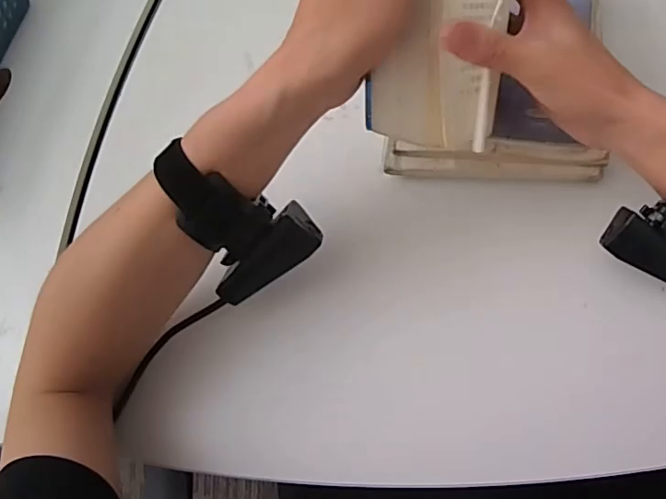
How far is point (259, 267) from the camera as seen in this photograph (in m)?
0.340

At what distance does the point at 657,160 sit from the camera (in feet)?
0.871

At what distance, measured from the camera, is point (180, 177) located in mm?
292

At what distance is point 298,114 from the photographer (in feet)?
0.909

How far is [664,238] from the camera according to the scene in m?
0.294

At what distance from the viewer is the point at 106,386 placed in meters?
0.318

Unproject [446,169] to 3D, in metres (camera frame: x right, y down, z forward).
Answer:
(0.076, -0.054, 0.374)

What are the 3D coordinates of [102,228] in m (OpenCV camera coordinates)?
(-0.129, -0.008, 0.295)

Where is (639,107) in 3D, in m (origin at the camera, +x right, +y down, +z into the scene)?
(0.157, -0.074, 0.256)

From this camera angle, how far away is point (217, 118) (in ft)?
0.929

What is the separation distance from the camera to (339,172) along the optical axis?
1.328 feet

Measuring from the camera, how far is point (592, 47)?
0.263 m
